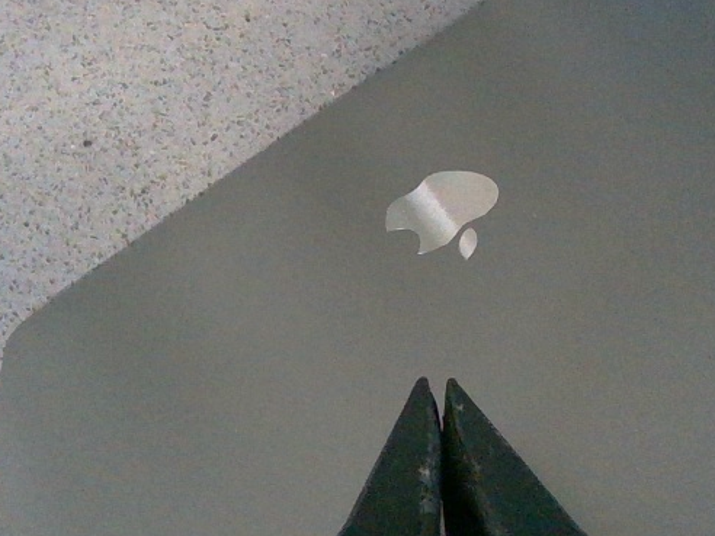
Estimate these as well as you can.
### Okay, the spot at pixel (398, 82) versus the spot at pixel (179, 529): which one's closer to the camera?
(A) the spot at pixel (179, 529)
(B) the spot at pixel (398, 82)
A

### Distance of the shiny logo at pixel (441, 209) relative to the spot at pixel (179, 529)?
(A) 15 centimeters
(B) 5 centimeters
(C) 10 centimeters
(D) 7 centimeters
A

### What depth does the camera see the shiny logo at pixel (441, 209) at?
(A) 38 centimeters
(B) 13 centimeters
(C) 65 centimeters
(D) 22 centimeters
D

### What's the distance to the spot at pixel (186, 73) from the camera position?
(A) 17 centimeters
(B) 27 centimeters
B

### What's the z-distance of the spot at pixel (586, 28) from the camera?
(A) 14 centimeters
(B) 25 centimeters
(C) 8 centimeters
B

